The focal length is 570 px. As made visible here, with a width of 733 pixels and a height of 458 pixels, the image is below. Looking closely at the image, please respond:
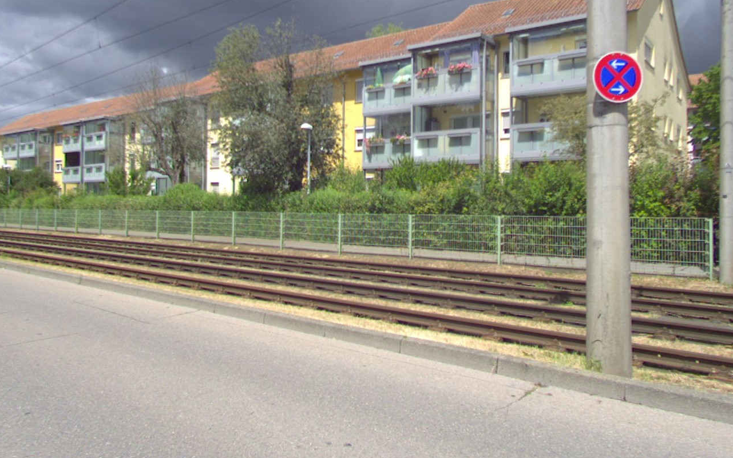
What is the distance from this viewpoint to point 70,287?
10.0 metres

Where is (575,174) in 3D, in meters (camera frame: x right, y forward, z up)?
(5.33, 14.69, 1.36)

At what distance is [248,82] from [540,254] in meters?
12.5

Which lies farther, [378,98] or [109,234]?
[378,98]

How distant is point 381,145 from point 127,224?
39.7ft

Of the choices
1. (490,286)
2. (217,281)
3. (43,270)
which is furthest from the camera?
(43,270)

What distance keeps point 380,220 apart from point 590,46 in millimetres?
13500

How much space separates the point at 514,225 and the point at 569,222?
2232 millimetres

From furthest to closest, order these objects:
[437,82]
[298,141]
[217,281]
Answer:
[437,82] > [298,141] > [217,281]

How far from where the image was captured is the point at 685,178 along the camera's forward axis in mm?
13063

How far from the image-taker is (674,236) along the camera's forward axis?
13020mm

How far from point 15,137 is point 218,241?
1877 inches

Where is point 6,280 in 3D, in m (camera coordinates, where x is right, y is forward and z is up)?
(-6.92, 10.89, -0.96)

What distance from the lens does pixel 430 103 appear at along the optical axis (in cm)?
2483

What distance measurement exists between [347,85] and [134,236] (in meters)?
14.0

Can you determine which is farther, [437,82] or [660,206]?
[437,82]

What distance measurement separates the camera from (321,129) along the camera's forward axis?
21099 millimetres

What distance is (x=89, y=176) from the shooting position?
47.3m

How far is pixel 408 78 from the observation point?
2699cm

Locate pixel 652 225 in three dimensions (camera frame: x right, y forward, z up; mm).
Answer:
(6432, 13091, 99)

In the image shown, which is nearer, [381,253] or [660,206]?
[660,206]

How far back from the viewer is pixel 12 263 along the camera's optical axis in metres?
14.3

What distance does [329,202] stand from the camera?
19.7 metres
